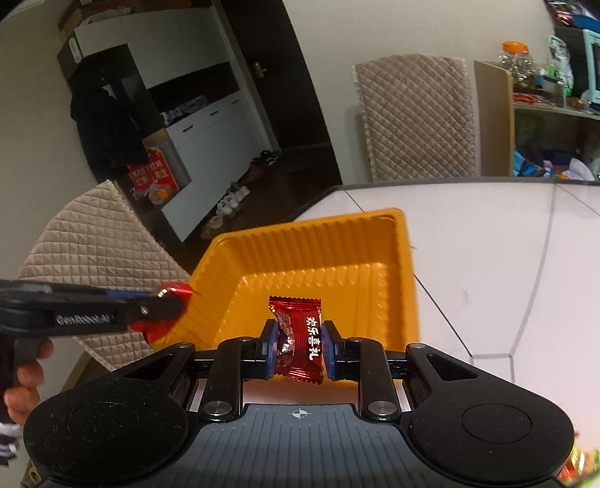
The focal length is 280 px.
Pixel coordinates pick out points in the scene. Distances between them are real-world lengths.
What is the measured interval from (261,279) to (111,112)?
2.024 meters

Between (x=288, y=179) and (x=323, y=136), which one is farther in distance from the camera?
(x=323, y=136)

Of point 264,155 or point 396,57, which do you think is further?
point 264,155

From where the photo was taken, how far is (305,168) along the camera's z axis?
260.0 centimetres

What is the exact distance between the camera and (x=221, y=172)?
2416 mm

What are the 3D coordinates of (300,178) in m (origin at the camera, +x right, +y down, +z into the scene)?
(-0.003, -0.727, 2.467)

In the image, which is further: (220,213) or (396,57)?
(220,213)

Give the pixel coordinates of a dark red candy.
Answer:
(300,337)

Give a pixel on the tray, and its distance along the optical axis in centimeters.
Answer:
[407,285], 24.1 centimeters

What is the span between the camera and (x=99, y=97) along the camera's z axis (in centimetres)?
138.0

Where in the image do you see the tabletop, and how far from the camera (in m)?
(488, 243), 0.323 m

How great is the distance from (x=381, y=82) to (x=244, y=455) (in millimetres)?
1099

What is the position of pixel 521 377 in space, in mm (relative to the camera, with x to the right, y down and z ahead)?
(214, 114, 190)

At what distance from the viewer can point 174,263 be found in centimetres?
85.4

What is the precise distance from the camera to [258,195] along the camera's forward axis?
2476 millimetres

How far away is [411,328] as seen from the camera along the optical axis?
209 millimetres

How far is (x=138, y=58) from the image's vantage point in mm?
1424

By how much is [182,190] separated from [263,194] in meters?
0.738

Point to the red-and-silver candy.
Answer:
(180,289)

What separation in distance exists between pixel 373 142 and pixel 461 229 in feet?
2.510

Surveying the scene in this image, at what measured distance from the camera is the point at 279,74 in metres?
2.480
